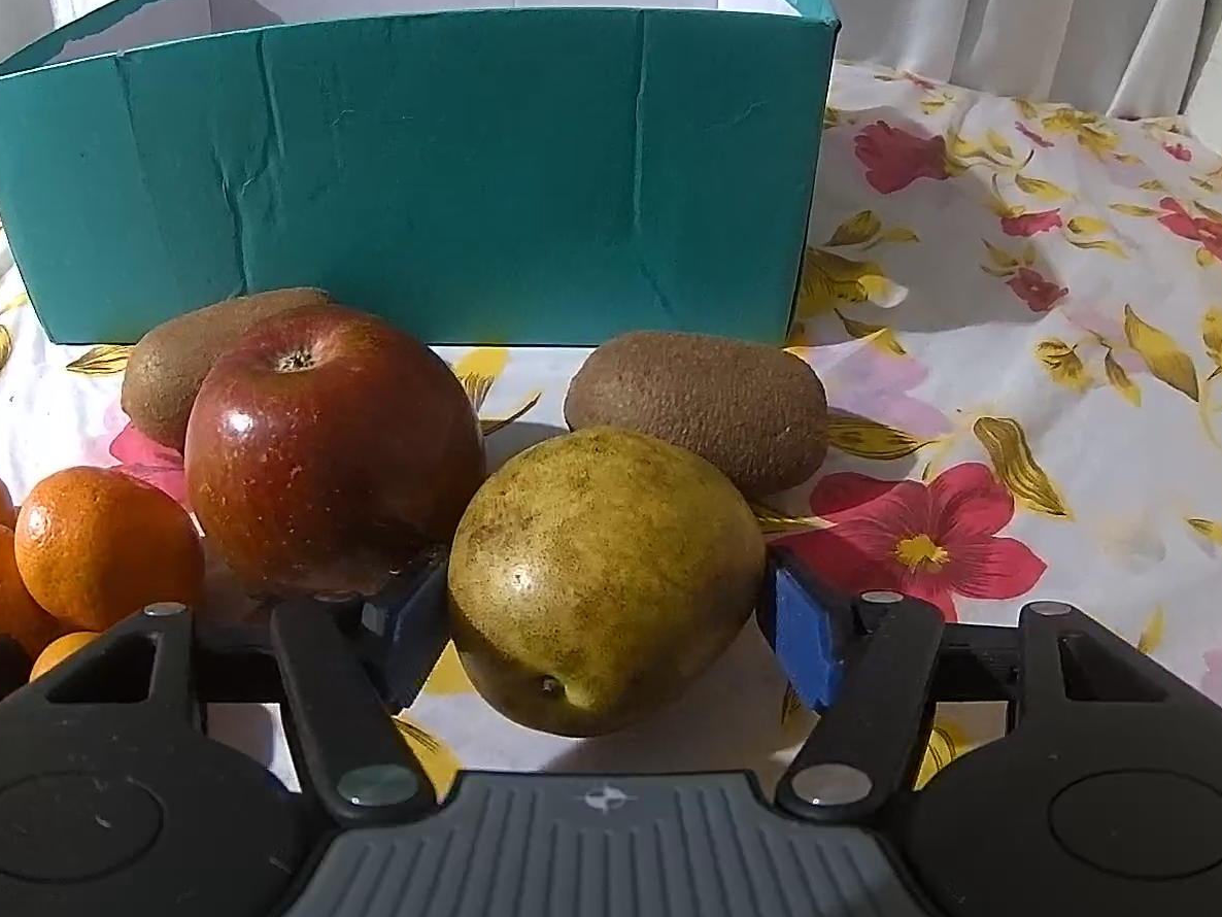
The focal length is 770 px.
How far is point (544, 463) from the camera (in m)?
0.12
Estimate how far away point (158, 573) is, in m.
0.14
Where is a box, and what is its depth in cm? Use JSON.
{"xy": [511, 135], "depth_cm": 19.6}
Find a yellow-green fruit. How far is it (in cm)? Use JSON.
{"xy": [608, 563], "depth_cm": 10.4}
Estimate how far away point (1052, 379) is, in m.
0.24
